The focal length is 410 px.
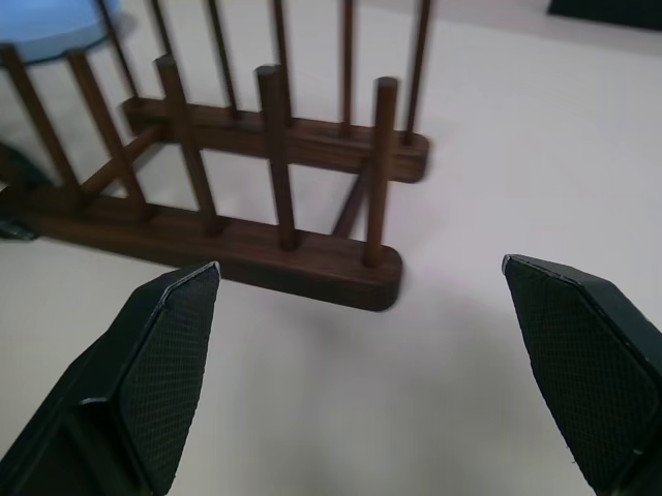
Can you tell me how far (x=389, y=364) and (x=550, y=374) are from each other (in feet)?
0.28

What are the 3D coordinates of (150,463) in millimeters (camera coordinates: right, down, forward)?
(-28, 34, 64)

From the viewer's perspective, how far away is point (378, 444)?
13.9 centimetres

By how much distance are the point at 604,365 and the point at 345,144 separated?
203 mm

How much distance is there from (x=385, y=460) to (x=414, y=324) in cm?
5.7

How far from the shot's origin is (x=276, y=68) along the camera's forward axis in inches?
5.43

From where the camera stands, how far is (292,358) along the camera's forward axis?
0.545 ft

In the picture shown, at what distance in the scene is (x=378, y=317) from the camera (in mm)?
179

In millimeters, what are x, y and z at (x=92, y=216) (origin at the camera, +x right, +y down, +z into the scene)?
(-120, -16, 208)

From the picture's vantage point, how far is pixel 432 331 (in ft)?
0.56

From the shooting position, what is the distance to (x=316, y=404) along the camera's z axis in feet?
0.50

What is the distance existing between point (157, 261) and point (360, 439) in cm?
12.8

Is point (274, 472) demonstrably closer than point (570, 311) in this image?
No

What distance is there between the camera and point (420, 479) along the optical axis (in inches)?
5.05

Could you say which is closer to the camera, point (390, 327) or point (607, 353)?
point (607, 353)

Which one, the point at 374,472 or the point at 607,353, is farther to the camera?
the point at 374,472

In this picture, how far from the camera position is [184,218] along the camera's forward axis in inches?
8.00

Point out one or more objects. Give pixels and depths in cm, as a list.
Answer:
- rack [269, 257]: 18.3 cm
